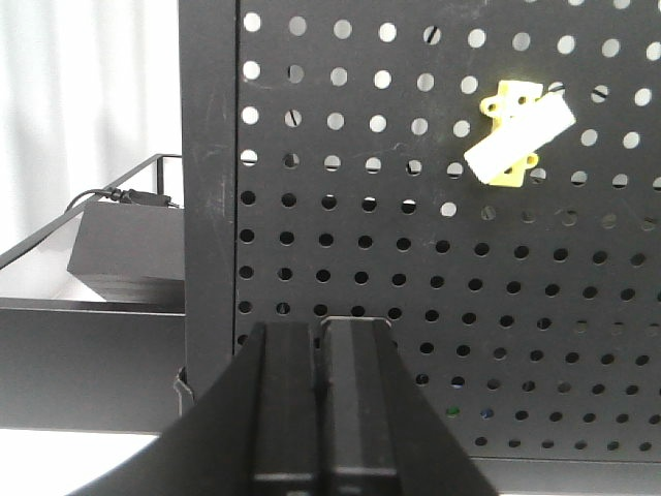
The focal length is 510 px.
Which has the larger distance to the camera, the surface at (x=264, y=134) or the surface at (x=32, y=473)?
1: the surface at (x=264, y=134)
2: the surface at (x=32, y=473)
2
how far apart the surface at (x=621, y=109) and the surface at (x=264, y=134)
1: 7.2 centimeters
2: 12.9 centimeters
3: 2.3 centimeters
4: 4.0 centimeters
2
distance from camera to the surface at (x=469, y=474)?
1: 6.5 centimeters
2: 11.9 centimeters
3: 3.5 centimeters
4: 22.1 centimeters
1
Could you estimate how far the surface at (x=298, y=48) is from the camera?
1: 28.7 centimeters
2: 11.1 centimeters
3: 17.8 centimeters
3
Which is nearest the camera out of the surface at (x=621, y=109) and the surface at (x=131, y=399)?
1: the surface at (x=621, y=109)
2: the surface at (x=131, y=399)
1
